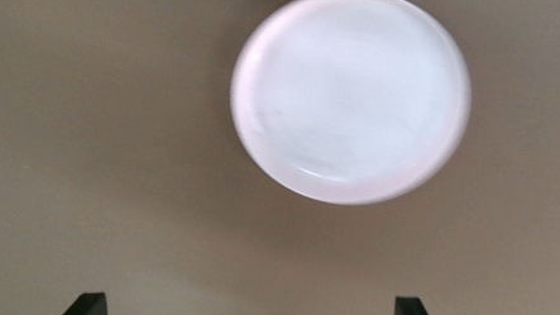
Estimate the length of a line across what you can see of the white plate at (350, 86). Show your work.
Actual size ≈ 18.8 cm
Edges: (231, 96), (469, 96)
Size in the image = 469 − 231 = 238 px
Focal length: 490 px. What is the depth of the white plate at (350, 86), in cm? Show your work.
Depth = focal length × actual size ÷ size in the image = 490 × 18.8 ÷ 238 = 38.7 cm
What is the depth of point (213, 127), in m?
0.432
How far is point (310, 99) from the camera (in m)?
0.411
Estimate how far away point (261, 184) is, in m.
0.453
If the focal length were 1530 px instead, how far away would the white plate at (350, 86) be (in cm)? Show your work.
Depth = focal length × actual size ÷ size in the image = 1530 × 18.8 ÷ 238 = 120.9 cm
